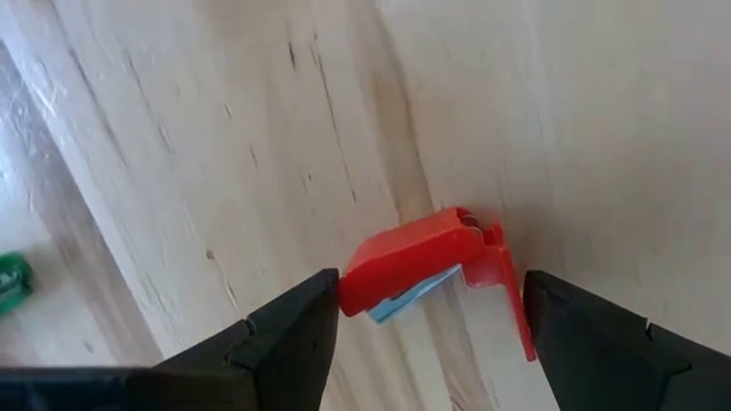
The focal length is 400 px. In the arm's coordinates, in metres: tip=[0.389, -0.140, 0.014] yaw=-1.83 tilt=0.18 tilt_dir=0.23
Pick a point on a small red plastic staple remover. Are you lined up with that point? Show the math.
Small red plastic staple remover: pixel (433, 266)
Where the gripper would land: (435, 288)
Gap right in the picture ≈ 0.000 m
Gap up in the picture ≈ 0.012 m
Picture right, in the arm's axes = (cos(yaw), sin(yaw)) = (cos(-1.83), sin(-1.83)) = (-0.256, -0.967)
Picture up, in the arm's axes = (-sin(yaw), cos(yaw)) = (0.967, -0.256)
Move = gap right · picture right + gap up · picture up = 0.000 · (-0.256, -0.967) + 0.012 · (0.967, -0.256) = (0.012, -0.003) m
Goal = tip + move = (0.389, -0.140) + (0.012, -0.003) = (0.401, -0.143) m
Distance to move = √(0.012² + (-0.003)²) = 0.012 m
Lined up (within 0.02 m)? 0.012 < 0.02, so yes
